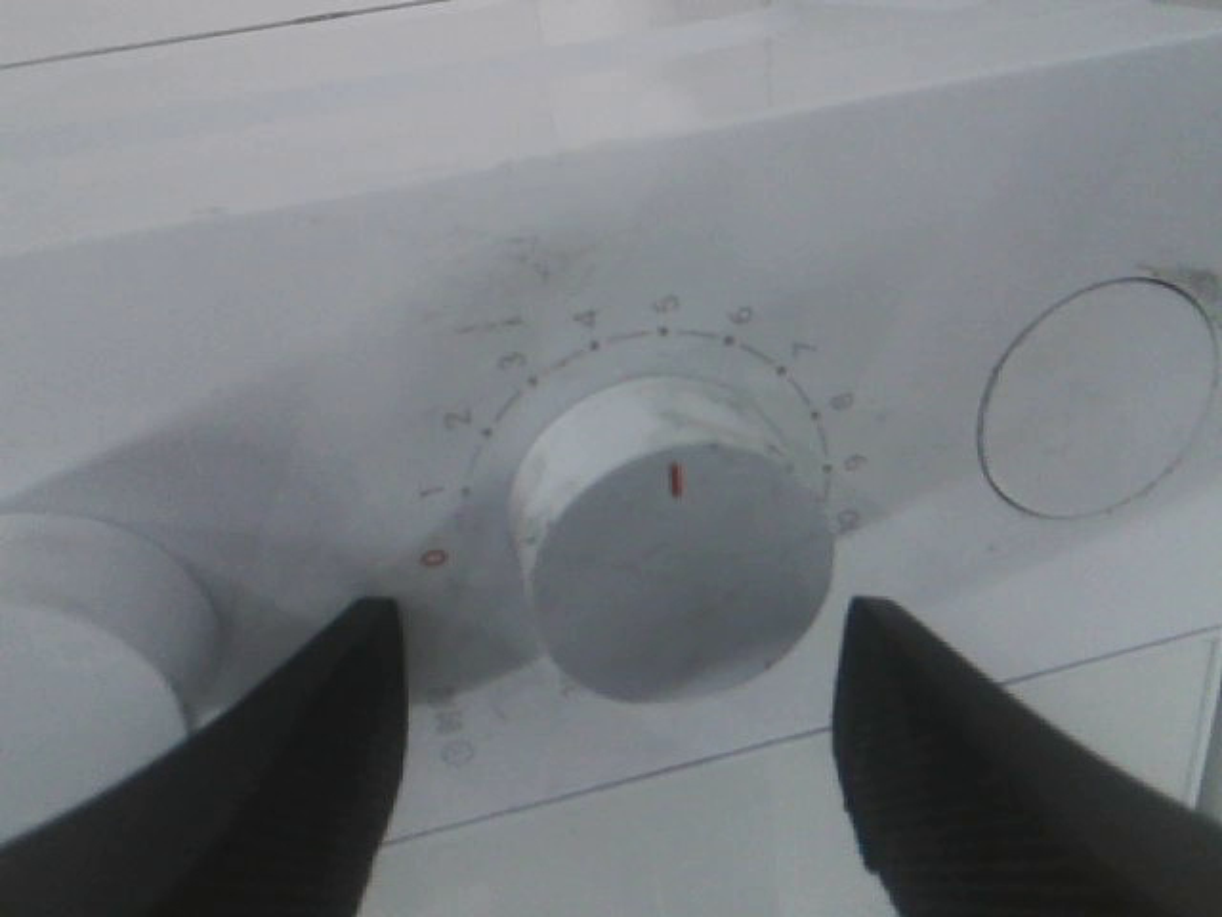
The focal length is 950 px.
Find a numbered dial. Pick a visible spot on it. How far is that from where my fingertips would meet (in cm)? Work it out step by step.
Where the fingertips would meet: at (612, 669), depth: about 12.0 cm
Numbered dial: at (673, 554), depth: about 10.7 cm
Ahead = object depth - fingertip depth = 10.7 - 12.0 = -1.3 cm
Right of the fingertips: about 0.7 cm
Down from the fingertips: about -1.6 cm
Total distance = sqrt(ahead^2 + right^2 + down^2) = sqrt((-1.3)^2 + 0.7^2 + (-1.6)^2) = 2.2 cm
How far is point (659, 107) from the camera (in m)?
0.119
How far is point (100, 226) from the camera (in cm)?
9.9
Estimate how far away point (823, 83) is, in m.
0.119
